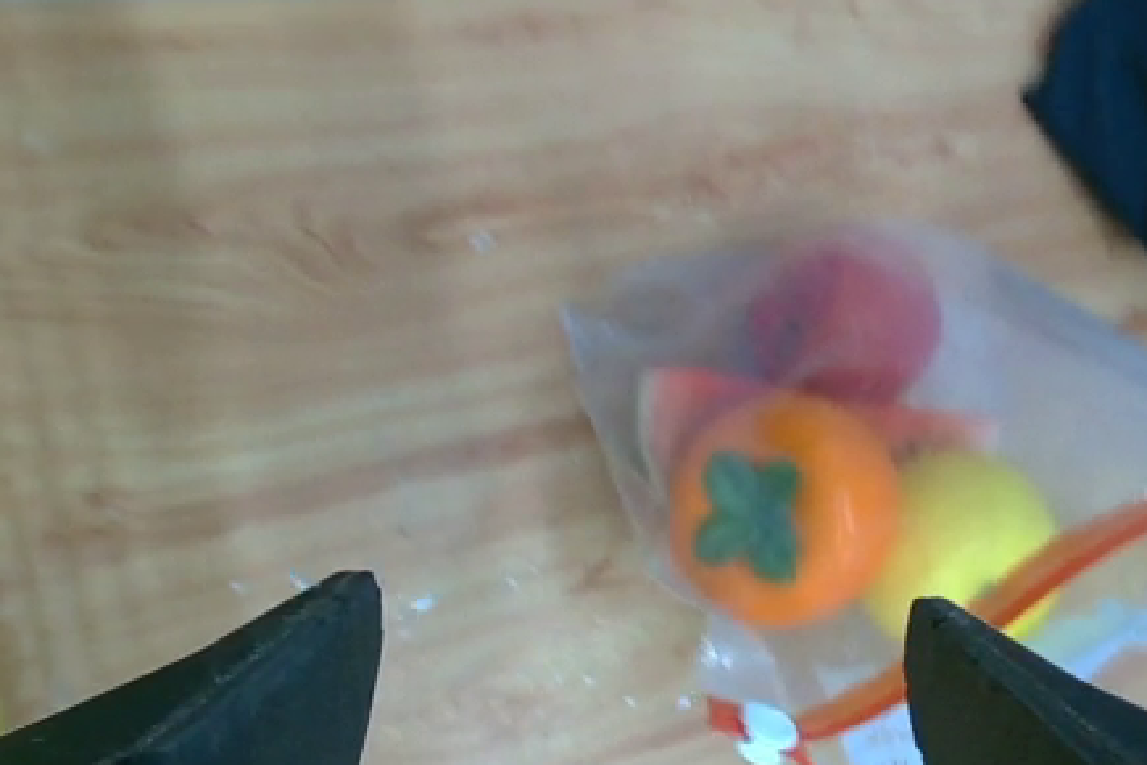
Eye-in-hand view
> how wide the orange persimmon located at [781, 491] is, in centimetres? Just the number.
8.0
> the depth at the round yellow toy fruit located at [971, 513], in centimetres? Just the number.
36.9
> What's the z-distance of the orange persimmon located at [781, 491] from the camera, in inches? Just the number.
13.9
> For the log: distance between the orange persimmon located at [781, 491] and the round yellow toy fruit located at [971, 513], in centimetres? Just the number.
7.3
